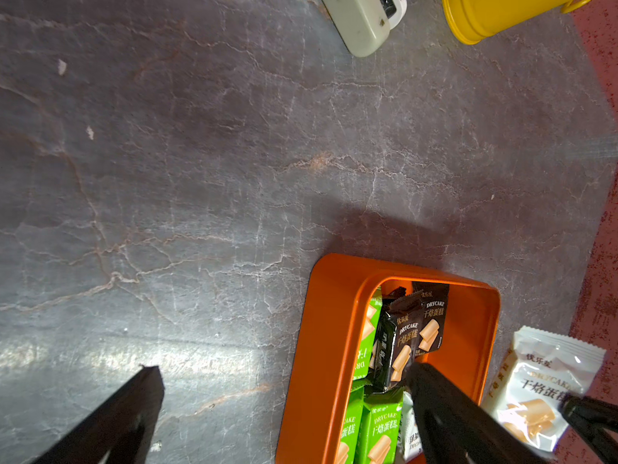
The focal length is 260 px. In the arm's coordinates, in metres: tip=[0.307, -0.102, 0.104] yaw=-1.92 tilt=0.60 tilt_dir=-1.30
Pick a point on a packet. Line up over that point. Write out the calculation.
Packet: pixel (544, 386)
Going straight down, the gripper lands at: (218, 293)
Gap right in the picture ≈ 0.194 m
Gap up in the picture ≈ -0.063 m
Picture right, in the arm's axes = (cos(yaw), sin(yaw)) = (cos(-1.92), sin(-1.92)) = (-0.342, -0.940)
Picture up, in the arm's axes = (-sin(yaw), cos(yaw)) = (0.940, -0.342)
Move = gap right · picture right + gap up · picture up = 0.194 · (-0.342, -0.940) + (-0.063) · (0.940, -0.342) = (-0.126, -0.161) m
New position = tip + move = (0.307, -0.102) + (-0.126, -0.161) = (0.181, -0.263) m
Length of the move = √((-0.126)² + (-0.161)²) = 0.204 m
Lined up to begin with (within 0.02 m)? 0.204 ≥ 0.02, so no
